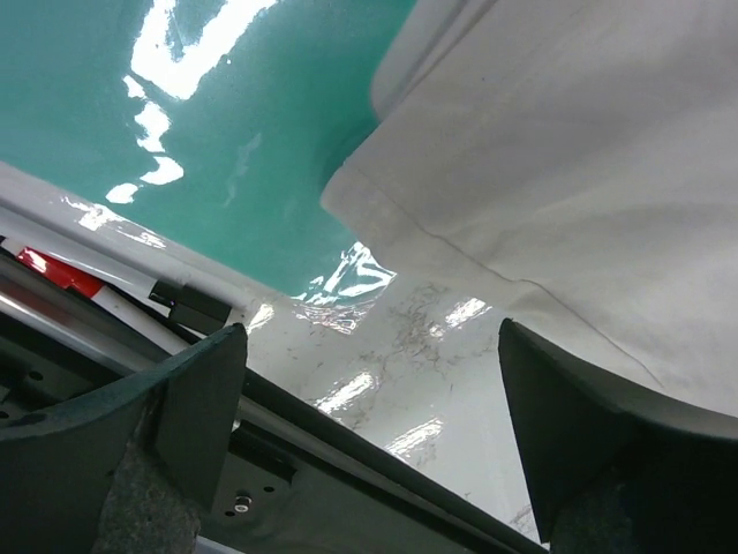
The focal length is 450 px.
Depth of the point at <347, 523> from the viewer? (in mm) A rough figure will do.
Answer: 314 millimetres
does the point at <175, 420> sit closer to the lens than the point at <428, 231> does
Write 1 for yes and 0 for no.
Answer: 1
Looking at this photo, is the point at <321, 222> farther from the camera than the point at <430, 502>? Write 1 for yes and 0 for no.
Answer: 0
